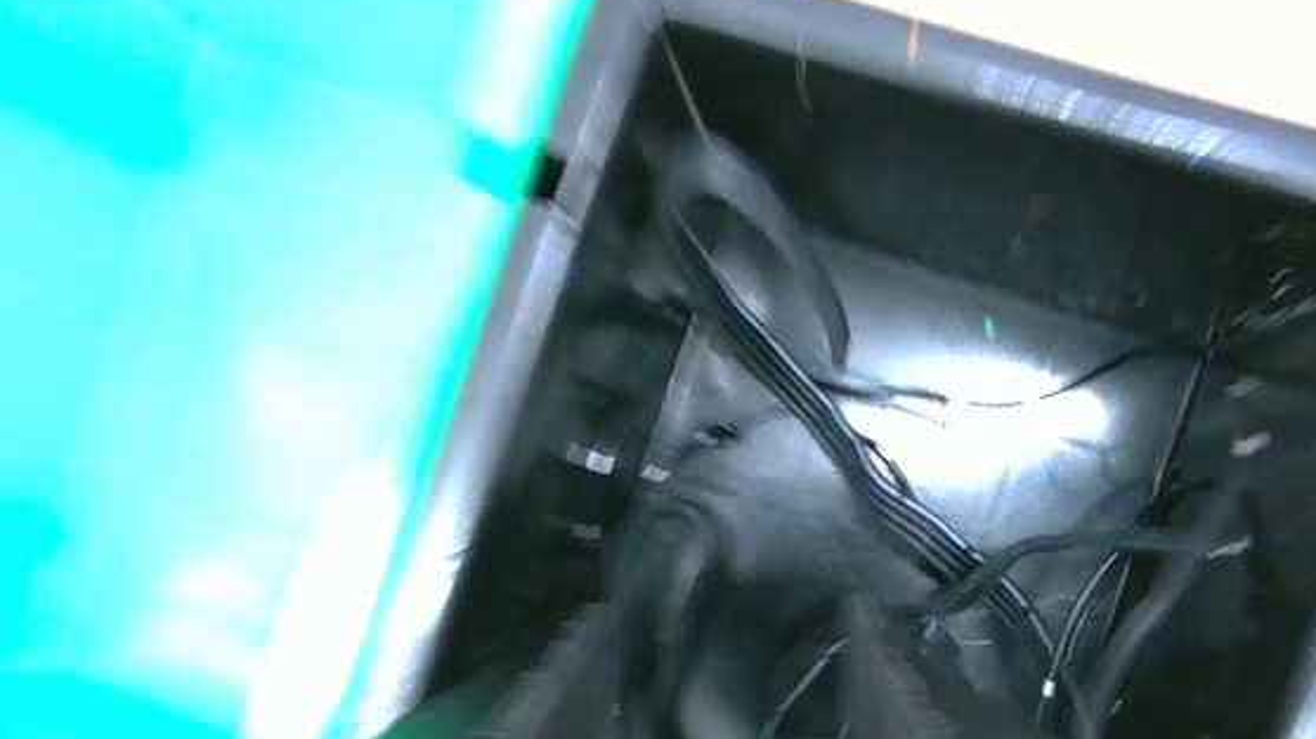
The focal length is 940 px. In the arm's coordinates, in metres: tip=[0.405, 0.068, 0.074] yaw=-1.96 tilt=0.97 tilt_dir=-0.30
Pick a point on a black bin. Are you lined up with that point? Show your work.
Black bin: at (1017, 107)
Spot straight below the gripper: (764, 614)
Error right in the picture ≈ 0.043 m
Error up in the picture ≈ 0.065 m
Picture right, in the arm's axes = (cos(yaw), sin(yaw)) = (cos(-1.96), sin(-1.96)) = (-0.379, -0.925)
Picture up, in the arm's axes = (-sin(yaw), cos(yaw)) = (0.925, -0.379)
Move = error right · picture right + error up · picture up = 0.043 · (-0.379, -0.925) + 0.065 · (0.925, -0.379) = (0.044, -0.064) m
Goal = tip + move = (0.405, 0.068) + (0.044, -0.064) = (0.449, 0.004) m
Distance to move = √(0.044² + (-0.064)²) = 0.078 m
Lined up (within 0.02 m)? 0.078 ≥ 0.02, so no
